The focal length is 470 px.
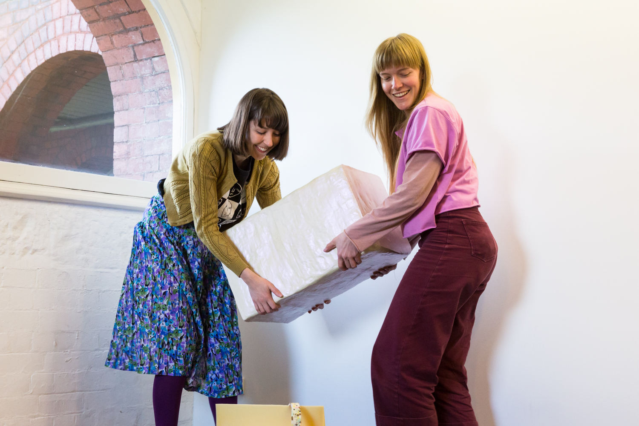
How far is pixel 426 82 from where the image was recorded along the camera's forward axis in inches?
47.8

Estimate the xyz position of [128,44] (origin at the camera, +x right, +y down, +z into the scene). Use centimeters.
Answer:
(-94, -83, 230)

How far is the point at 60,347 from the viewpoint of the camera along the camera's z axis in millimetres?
1786

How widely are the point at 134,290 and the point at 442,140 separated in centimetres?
113

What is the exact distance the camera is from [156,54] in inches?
92.7

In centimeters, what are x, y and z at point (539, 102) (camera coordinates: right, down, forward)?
(60, -30, 127)

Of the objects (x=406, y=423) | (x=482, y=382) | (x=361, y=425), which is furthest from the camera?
(x=361, y=425)

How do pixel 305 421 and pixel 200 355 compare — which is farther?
pixel 200 355

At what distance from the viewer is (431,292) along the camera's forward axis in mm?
1058

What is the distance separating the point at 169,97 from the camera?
2.39 meters

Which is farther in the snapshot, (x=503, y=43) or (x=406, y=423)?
(x=503, y=43)

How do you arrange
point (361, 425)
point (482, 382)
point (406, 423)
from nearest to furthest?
point (406, 423) → point (482, 382) → point (361, 425)

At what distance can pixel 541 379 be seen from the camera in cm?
121

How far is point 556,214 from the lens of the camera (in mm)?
1219

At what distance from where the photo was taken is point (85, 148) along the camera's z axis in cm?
204

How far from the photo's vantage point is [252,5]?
2.21 metres

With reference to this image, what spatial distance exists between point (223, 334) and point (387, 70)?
3.49ft

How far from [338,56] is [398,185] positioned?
84 centimetres

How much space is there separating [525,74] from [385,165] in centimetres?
51

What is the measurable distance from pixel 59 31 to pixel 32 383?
147cm

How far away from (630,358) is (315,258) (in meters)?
0.77

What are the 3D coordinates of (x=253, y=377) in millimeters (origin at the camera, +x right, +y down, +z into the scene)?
(-287, 719, 2035)
